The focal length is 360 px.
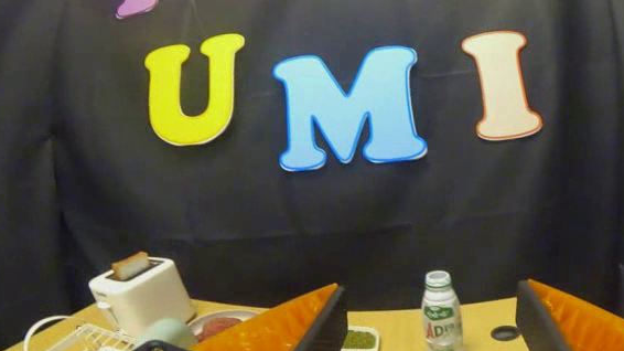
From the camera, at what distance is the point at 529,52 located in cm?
68.5

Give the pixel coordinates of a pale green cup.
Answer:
(165, 333)

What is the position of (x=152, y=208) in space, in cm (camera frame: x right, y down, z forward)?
(-45.0, 10.6, 92.9)

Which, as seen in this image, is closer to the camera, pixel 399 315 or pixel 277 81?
pixel 399 315

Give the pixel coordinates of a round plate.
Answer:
[221, 323]

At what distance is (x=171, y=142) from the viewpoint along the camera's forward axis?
0.90 m

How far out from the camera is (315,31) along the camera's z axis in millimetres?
801

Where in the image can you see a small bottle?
[442, 318]

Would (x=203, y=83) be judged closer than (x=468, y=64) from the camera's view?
No

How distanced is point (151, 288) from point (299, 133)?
0.51 meters

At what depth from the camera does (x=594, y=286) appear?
659 millimetres

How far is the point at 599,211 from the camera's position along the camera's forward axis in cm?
64.2

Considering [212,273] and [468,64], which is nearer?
[468,64]

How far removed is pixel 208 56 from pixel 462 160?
693mm

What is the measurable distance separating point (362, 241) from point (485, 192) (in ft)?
1.03

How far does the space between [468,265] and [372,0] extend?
76.6 cm

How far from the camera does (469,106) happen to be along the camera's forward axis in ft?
2.42

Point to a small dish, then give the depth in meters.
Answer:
[358, 348], 0.576 meters

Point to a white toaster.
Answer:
(141,293)

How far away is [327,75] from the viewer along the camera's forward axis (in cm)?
80.4

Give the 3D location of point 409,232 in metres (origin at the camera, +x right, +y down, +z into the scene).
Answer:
(0.217, 0.152, 0.800)

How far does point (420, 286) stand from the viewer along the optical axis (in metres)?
0.81
